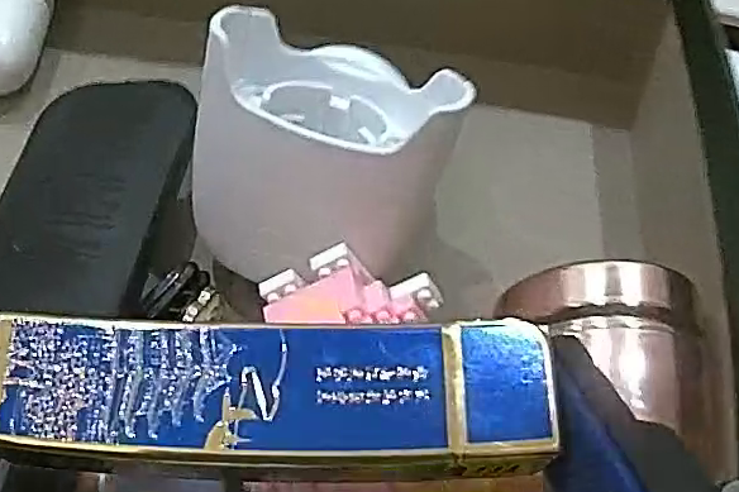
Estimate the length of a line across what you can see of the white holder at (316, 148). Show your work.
Physical size ≈ 5.2 cm
Edges: (195, 129), (436, 191)
Size in pixels = √((436 − 195)² + (191 − 129)²) = 249 px
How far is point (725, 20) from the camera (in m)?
0.70
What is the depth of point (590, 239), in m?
0.19
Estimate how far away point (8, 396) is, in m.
0.10
